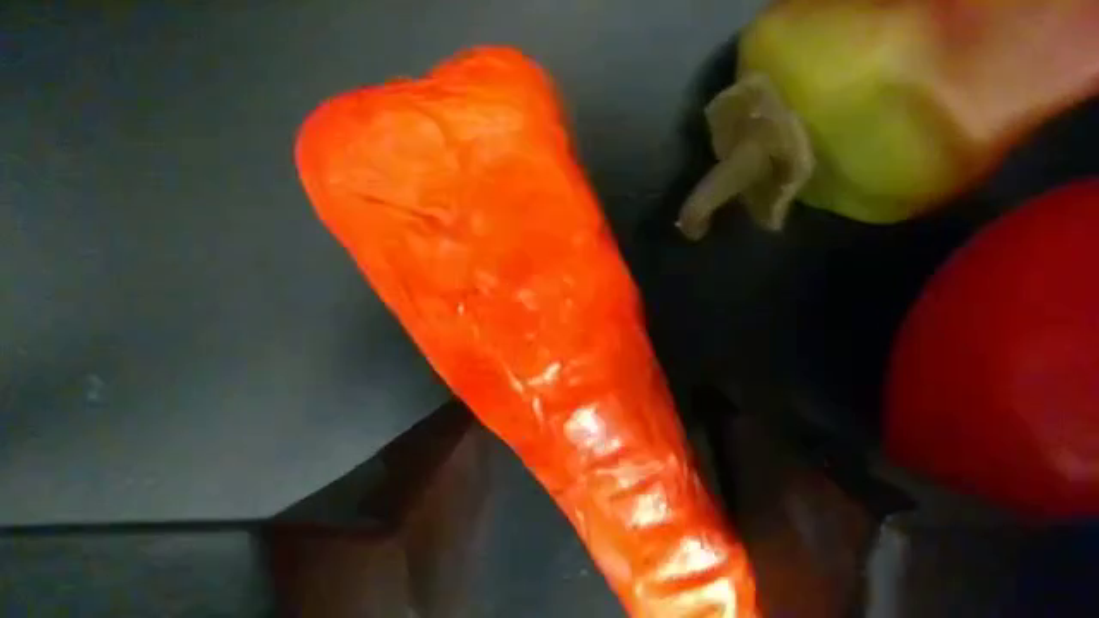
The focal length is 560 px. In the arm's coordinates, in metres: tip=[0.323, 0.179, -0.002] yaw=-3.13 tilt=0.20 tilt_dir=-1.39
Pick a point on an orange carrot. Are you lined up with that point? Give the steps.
Orange carrot: at (534, 327)
Spot straight below the gripper: (609, 405)
Error right in the image: about -0.013 m
Error up in the image: about 0.021 m
Image right, in the arm's axes = (cos(yaw), sin(yaw)) = (cos(-3.13), sin(-3.13)) = (-1.000, -0.012)
Image up, in the arm's axes = (-sin(yaw), cos(yaw)) = (0.012, -1.000)
Move = error right * image right + error up * image up = -0.013 * (-1.000, -0.012) + 0.021 * (0.012, -1.000) = (0.013, -0.021) m
Target = tip + move = (0.323, 0.179) + (0.013, -0.021) = (0.336, 0.158) m
Length of the move = sqrt(0.013^2 + (-0.021)^2) = 0.025 m
Lined up (within 0.02 m)? 0.025 >= 0.02, so no
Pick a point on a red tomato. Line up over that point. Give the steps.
Red tomato: at (995, 344)
Spot straight below the gripper: (609, 405)
Error right in the image: about 0.050 m
Error up in the image: about 0.019 m
Image right, in the arm's axes = (cos(yaw), sin(yaw)) = (cos(-3.13), sin(-3.13)) = (-1.000, -0.012)
Image up, in the arm's axes = (-sin(yaw), cos(yaw)) = (0.012, -1.000)
Move = error right * image right + error up * image up = 0.050 * (-1.000, -0.012) + 0.019 * (0.012, -1.000) = (-0.050, -0.020) m
Target = tip + move = (0.323, 0.179) + (-0.050, -0.020) = (0.273, 0.159) m
Length of the move = sqrt((-0.050)^2 + (-0.020)^2) = 0.054 m
Lined up to begin with (within 0.02 m)? 0.054 >= 0.02, so no
